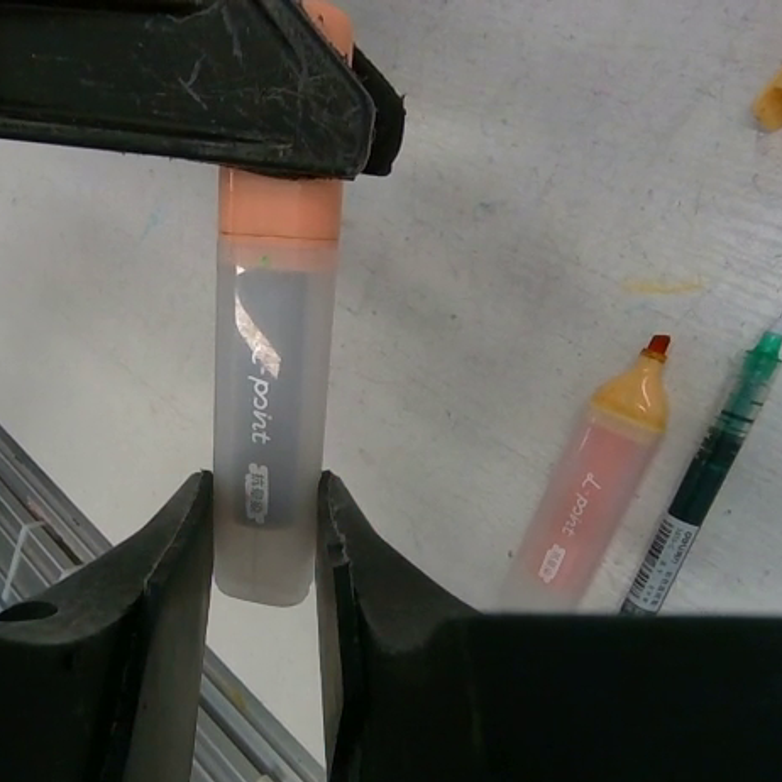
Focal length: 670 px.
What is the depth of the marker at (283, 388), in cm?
13.4
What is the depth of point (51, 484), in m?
0.404
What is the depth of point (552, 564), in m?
0.211
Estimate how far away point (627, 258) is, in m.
0.205
